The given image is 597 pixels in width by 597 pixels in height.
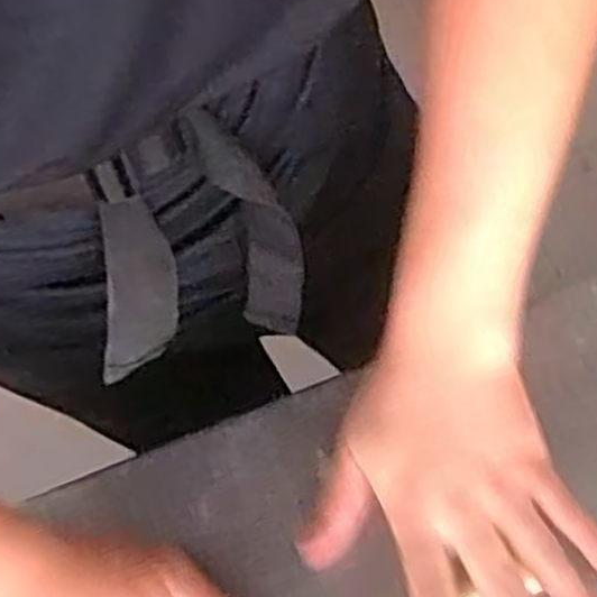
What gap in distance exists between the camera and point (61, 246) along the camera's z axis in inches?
16.76

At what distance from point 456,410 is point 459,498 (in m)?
0.046

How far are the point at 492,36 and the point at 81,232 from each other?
20.4 centimetres

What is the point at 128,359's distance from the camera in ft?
1.451

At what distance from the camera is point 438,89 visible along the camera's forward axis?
16.67 inches

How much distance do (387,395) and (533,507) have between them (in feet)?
0.318

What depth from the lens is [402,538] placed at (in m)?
0.440

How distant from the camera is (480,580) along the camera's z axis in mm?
421

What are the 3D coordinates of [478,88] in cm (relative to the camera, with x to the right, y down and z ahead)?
(8.5, -9.7, 41.1)

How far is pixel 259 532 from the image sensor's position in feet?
1.636

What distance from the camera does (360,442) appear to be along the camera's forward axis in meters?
0.463

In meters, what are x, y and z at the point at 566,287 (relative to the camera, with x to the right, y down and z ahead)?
(0.165, -0.007, 0.520)

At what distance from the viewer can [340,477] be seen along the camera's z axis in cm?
46.7

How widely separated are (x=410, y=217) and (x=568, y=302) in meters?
0.131

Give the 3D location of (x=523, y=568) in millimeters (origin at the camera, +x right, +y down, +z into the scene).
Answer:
(115, 139, 421)

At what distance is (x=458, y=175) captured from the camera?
0.426m
